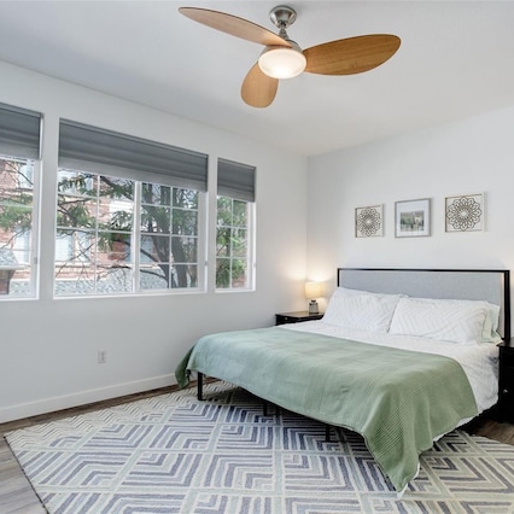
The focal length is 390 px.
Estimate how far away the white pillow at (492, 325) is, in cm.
346.7
